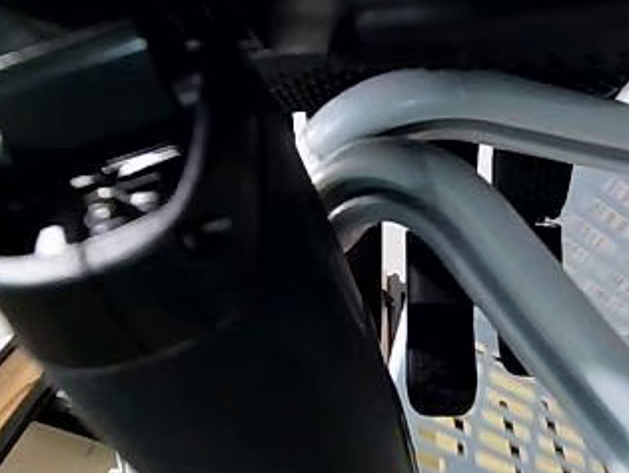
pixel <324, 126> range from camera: 3 in
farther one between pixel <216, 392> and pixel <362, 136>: Pixel <362, 136>
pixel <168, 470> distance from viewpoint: 3 in
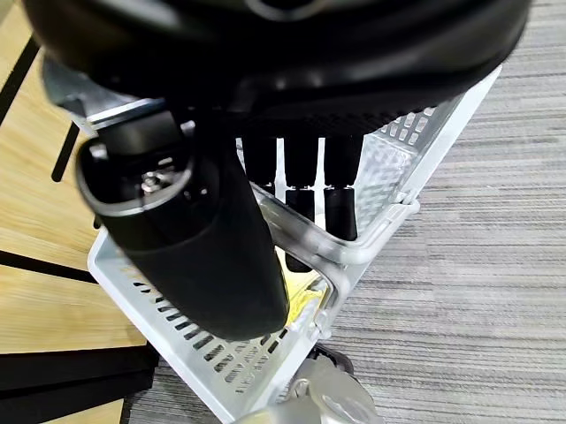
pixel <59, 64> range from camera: 2 in
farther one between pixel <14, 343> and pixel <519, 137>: Pixel <519, 137>
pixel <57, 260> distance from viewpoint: 16 in
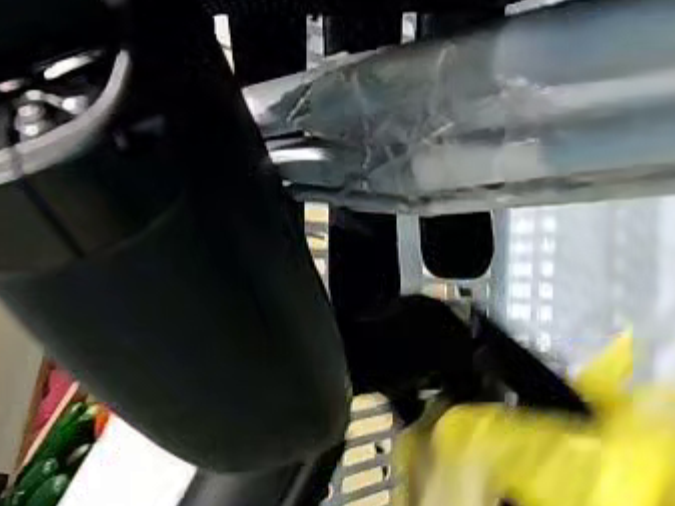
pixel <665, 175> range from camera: 3 in
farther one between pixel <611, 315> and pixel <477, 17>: Pixel <611, 315>
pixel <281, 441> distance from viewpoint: 4 in
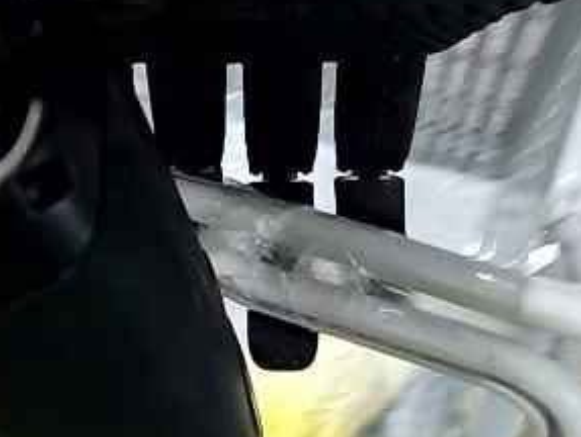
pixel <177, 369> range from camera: 3 in
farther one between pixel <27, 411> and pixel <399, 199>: Pixel <399, 199>
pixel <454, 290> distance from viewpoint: 5 in
